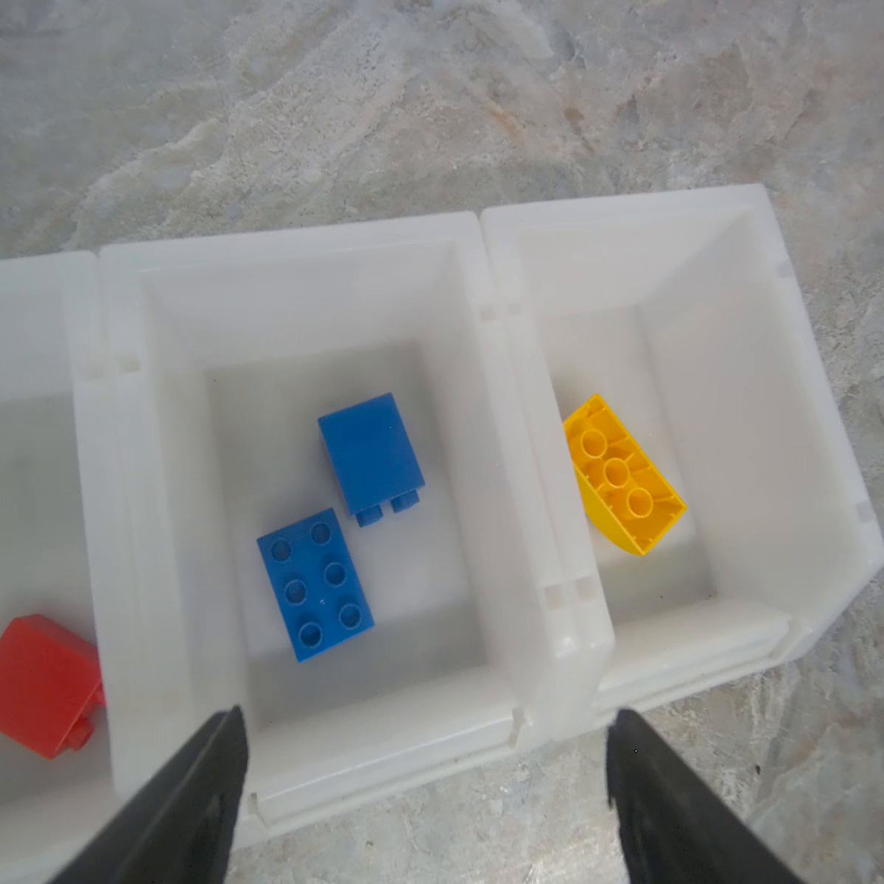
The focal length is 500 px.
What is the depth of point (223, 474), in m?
0.215
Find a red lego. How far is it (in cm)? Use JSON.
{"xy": [36, 686], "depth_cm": 17.7}
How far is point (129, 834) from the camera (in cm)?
6.4
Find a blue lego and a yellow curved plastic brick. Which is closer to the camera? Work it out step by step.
Blue lego: at (311, 572), depth ~ 19.5 cm
Yellow curved plastic brick: at (636, 504), depth ~ 22.8 cm
Compare the depths: 19.5 < 22.8
Answer: blue lego
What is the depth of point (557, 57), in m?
0.292
